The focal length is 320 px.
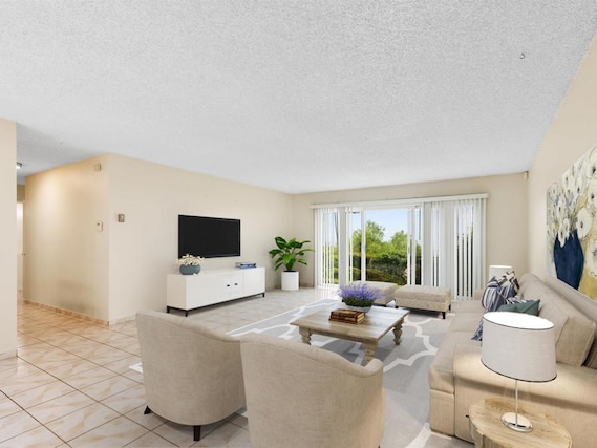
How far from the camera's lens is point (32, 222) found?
5980 millimetres

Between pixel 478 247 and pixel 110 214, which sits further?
pixel 478 247

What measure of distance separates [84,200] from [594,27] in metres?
6.06

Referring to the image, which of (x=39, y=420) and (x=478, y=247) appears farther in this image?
(x=478, y=247)

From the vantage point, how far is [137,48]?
6.75 ft

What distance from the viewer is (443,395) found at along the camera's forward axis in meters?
2.16

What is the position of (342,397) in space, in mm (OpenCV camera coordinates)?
(206, 812, 1506)

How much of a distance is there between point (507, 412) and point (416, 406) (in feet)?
3.03

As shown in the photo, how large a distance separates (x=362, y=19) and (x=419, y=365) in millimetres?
3124

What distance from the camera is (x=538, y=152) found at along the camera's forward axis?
4.37 meters

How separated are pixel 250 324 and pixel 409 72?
3.81m

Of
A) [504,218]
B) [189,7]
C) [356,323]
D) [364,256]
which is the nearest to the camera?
[189,7]

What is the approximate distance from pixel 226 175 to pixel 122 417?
463 cm

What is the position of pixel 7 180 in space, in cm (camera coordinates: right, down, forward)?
(-318, -47, 342)

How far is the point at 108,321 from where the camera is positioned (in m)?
4.59

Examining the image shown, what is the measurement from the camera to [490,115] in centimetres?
321

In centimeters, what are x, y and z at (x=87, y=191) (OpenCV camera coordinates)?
(-334, -52, 497)

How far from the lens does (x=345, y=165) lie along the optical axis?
17.4 feet

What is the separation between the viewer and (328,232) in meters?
8.24

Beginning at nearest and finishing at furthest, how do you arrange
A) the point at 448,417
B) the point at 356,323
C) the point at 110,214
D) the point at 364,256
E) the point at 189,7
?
1. the point at 189,7
2. the point at 448,417
3. the point at 356,323
4. the point at 110,214
5. the point at 364,256

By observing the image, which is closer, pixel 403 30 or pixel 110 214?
pixel 403 30

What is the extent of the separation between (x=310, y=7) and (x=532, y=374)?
210 centimetres

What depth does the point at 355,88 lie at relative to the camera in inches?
103
